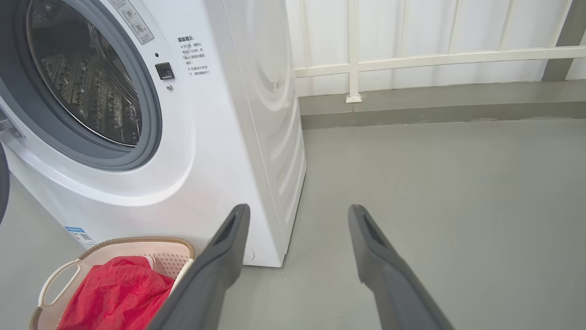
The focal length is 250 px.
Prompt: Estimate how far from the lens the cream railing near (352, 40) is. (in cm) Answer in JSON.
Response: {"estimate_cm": 94.8}

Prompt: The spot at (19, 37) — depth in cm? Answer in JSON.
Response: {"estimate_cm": 39.2}

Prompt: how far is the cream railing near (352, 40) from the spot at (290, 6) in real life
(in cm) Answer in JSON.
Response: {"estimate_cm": 26.8}

